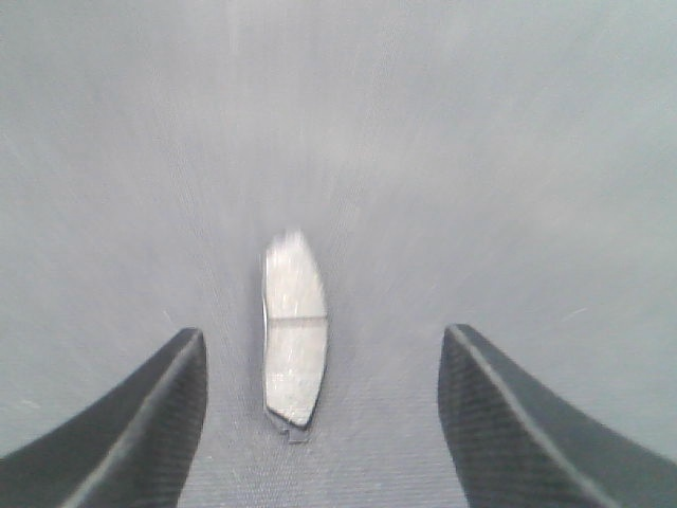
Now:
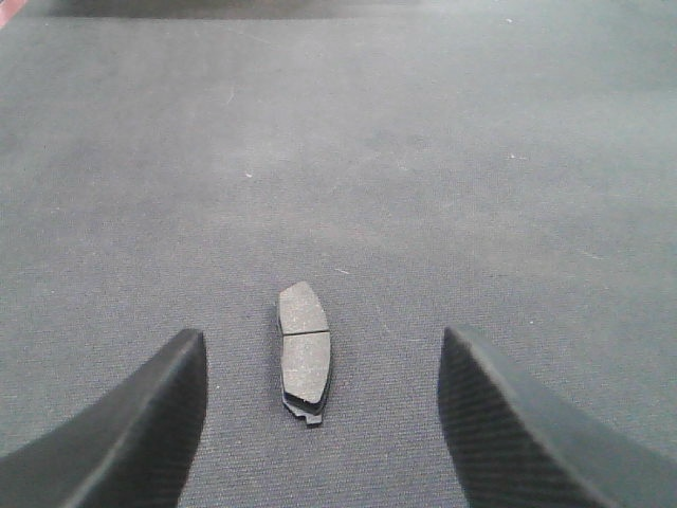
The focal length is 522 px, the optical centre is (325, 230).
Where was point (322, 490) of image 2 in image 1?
out of view
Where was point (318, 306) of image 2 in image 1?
[316, 278]
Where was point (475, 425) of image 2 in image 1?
on the gripper
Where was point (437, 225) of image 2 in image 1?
[478, 154]
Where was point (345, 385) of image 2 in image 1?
[340, 387]
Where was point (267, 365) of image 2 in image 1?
[246, 351]
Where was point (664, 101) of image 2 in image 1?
out of view
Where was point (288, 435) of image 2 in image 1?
[268, 451]
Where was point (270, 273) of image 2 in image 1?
[257, 214]
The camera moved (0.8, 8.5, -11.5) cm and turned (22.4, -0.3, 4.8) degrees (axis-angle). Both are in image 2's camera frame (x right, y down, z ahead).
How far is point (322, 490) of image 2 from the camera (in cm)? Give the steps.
Match in image 1: out of view, so can't triangulate
Estimated depth ≈ 30.0 cm
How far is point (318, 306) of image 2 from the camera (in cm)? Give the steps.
Match in image 1: (316, 278)
Lens distortion: small
Without the rotation = (316, 278) rotated by (-22.4, 0.3, -4.8) degrees = (332, 504)
Disparity in y = 504 − 306 = 198 px
Pixels from centre = 504 − 230 = 274 px
Depth = (focal length × move down − pixels from centre × move ahead) ÷ disparity = (522 × 8.5 − 274 × (-11.5)) ÷ 198 = (4437 − (-3151)) ÷ 198 = 7588 ÷ 198 = 38.3 cm
